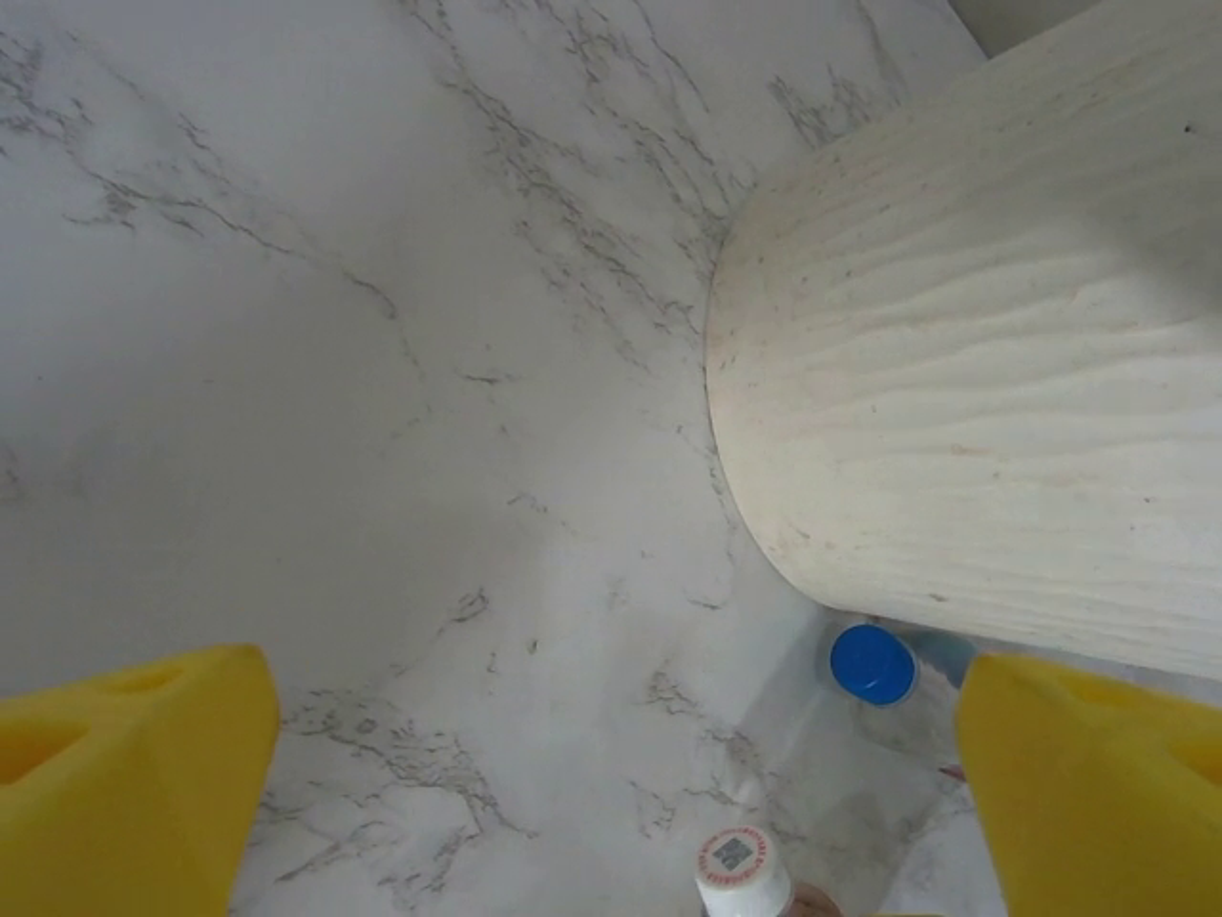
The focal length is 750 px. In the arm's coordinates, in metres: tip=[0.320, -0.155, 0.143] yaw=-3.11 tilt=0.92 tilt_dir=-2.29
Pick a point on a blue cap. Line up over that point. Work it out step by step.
Blue cap: at (873, 661)
Going straight down, the gripper lands at: (280, 604)
Gap right in the image ≈ 0.229 m
Gap up in the image ≈ -0.034 m
Image right, in the arm's axes = (cos(yaw), sin(yaw)) = (cos(-3.11), sin(-3.11)) = (-1.000, -0.032)
Image up, in the arm's axes = (-sin(yaw), cos(yaw)) = (0.032, -1.000)
Move = gap right × image right + gap up × image up = 0.229 × (-1.000, -0.032) + (-0.034) × (0.032, -1.000) = (-0.230, 0.027) m
Target = tip + move = (0.320, -0.155) + (-0.230, 0.027) = (0.090, -0.128) m
Distance to move = √((-0.230)² + 0.027²) = 0.232 m
Lined up to begin with (within 0.02 m)? 0.232 ≥ 0.02, so no
